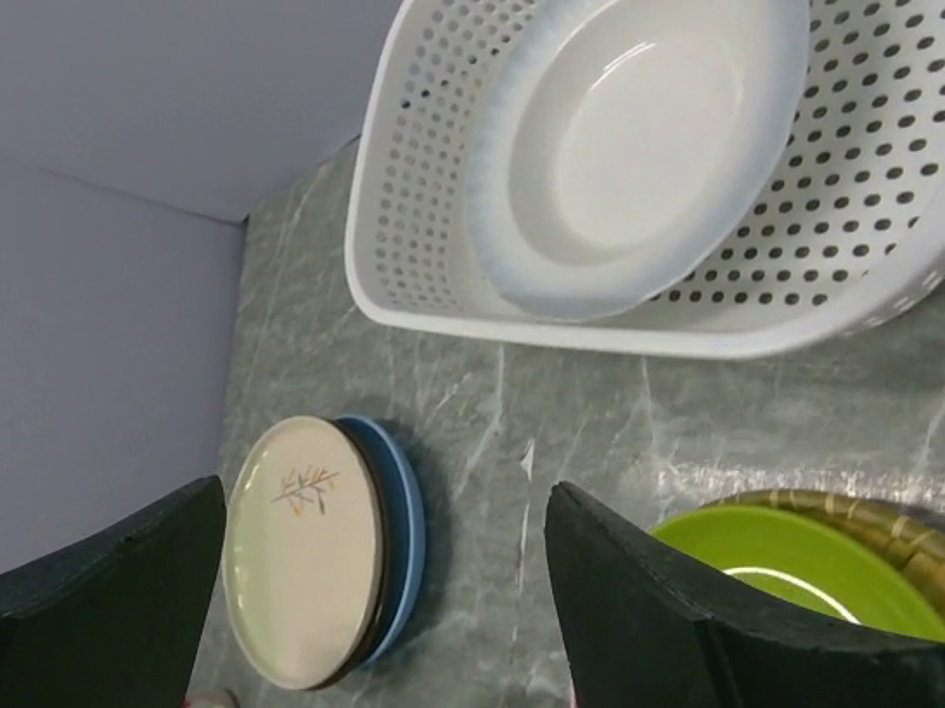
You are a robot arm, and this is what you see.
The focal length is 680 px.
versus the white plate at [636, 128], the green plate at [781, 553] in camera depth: closer
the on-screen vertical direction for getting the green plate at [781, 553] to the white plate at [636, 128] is up
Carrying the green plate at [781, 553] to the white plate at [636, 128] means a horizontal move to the left in the frame.
